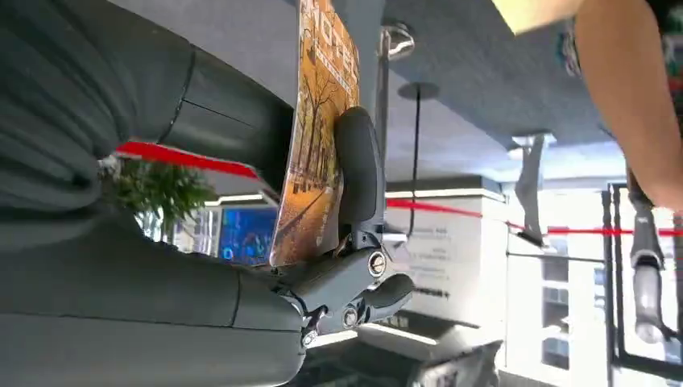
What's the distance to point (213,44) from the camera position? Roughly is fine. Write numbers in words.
Two hundred seventeen centimetres

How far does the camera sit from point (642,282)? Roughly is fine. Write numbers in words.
One hundred forty-two centimetres

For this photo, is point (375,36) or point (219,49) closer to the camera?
Point (375,36)

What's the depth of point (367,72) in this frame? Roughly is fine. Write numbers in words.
One hundred thirty-four centimetres

